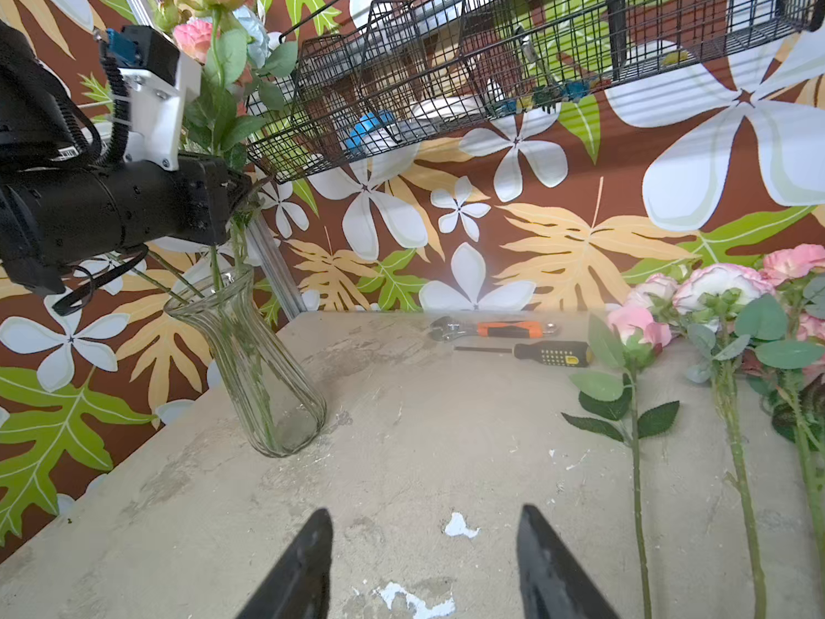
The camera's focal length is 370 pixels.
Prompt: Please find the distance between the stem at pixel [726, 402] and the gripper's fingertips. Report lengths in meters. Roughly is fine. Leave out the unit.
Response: 0.34

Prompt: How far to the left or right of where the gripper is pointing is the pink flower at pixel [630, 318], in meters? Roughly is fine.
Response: 0.23 right

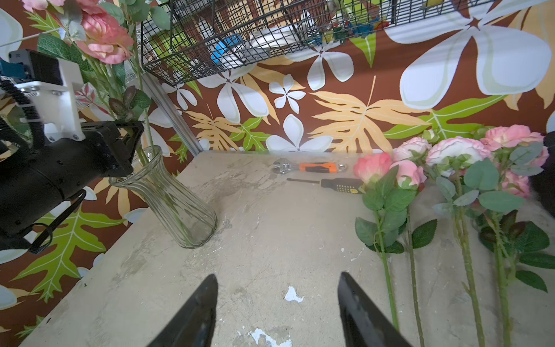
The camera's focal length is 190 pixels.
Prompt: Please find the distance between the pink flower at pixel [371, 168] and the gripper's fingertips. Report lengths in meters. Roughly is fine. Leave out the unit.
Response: 0.34

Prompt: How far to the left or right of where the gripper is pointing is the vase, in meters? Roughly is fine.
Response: 0.19 left

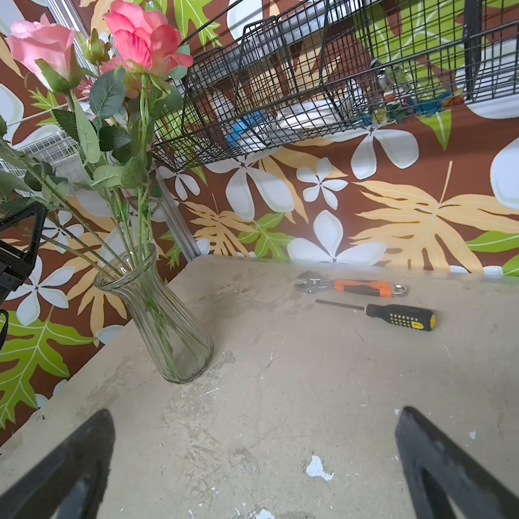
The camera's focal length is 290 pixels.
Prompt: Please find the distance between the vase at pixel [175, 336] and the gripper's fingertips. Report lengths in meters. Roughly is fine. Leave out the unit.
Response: 0.40

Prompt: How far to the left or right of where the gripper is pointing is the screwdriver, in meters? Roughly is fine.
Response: 0.22 right

